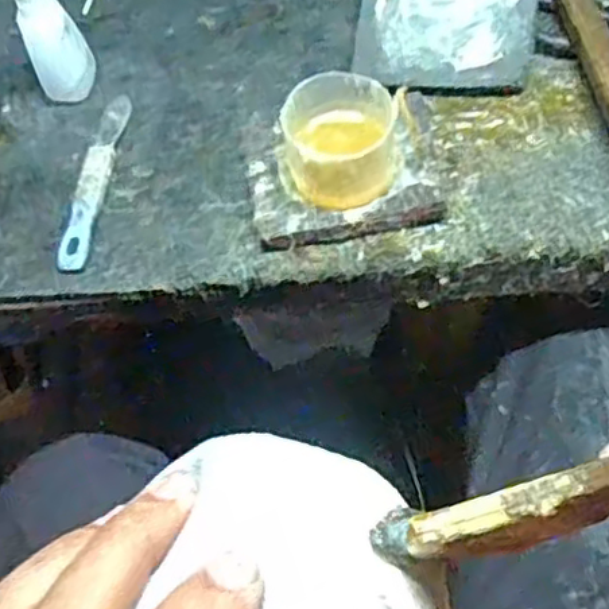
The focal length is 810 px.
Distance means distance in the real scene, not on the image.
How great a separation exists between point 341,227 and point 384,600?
0.352 meters

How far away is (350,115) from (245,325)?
0.479ft

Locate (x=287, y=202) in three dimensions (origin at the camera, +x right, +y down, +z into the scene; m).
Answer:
(-0.009, -0.063, 0.506)

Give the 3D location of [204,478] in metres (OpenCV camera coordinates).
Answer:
(-0.024, 0.043, 0.206)

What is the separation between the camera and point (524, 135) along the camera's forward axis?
0.518 m

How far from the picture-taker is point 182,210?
53.1cm

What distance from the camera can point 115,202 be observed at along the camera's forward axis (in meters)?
0.535

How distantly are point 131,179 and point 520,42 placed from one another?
0.271 meters

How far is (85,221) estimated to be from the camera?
520 mm

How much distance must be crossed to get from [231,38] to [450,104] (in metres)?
0.168

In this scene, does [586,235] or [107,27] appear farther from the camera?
[107,27]

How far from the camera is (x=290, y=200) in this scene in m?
0.506

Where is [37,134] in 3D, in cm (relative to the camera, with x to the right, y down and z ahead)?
(-17.9, -11.6, 57.2)

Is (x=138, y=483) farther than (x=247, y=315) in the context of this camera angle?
Yes

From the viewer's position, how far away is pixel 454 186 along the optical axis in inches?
20.09

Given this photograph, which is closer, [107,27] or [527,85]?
[527,85]

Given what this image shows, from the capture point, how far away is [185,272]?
509 mm

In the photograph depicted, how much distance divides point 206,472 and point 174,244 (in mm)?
327

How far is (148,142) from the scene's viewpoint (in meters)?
0.560

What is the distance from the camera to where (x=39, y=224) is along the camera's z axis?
535 millimetres

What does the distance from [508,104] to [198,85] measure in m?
0.215
